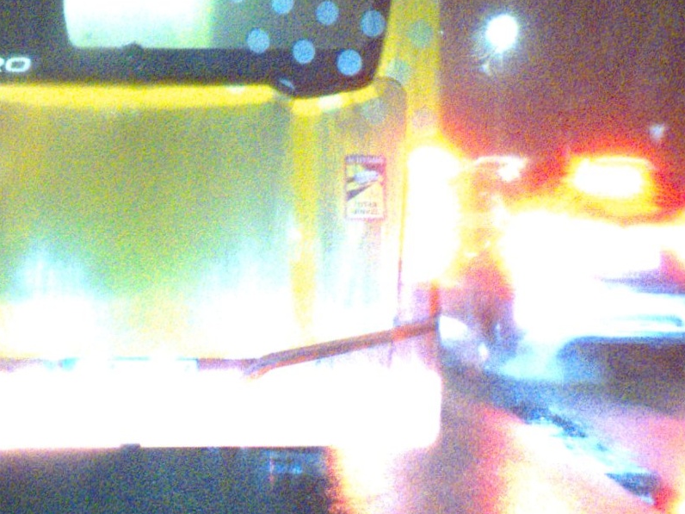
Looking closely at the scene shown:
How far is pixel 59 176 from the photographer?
5251mm

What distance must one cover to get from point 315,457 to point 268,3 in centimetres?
168

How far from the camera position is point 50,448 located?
534 cm

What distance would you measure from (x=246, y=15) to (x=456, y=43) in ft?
2.76

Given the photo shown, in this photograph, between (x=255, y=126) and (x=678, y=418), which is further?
(x=678, y=418)

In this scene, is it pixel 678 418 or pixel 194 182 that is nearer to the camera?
pixel 194 182

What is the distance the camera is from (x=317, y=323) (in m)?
5.44

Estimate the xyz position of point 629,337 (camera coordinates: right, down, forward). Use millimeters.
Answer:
(2058, 542, 10437)

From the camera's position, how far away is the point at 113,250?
208 inches

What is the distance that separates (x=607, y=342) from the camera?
10.4m

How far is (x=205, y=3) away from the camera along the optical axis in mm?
5299

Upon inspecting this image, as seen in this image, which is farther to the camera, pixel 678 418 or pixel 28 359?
pixel 678 418

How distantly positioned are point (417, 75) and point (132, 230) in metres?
1.26

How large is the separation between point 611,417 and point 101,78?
473 cm

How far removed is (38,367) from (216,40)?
1387mm

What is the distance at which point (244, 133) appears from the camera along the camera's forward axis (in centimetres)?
537

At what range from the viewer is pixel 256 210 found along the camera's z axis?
5354 mm

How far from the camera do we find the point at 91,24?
523 cm

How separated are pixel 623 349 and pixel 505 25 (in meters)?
6.84

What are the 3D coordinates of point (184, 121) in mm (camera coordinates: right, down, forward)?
(-606, -495, 5320)

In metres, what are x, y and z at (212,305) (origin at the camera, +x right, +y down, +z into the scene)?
(-0.50, 0.18, 5.36)
